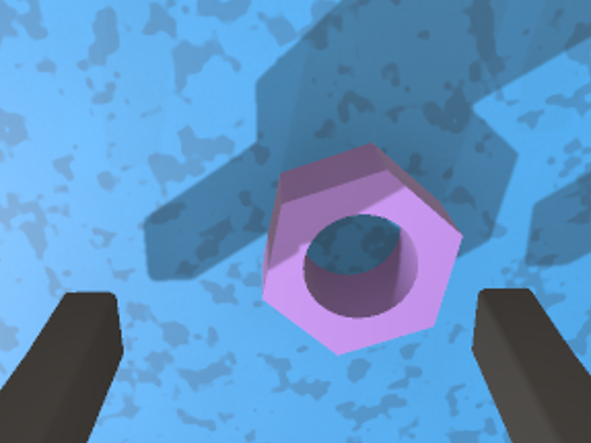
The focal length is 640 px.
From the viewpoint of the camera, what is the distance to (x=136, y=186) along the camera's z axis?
0.124m

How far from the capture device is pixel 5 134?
0.119 meters

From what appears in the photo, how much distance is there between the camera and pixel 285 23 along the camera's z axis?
0.114 m

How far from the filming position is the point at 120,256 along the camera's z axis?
0.427 ft

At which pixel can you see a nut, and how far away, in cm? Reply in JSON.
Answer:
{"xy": [369, 293], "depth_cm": 12.5}

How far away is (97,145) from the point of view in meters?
0.121

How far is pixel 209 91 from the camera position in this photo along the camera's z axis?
0.118 metres

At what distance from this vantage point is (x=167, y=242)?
129 mm
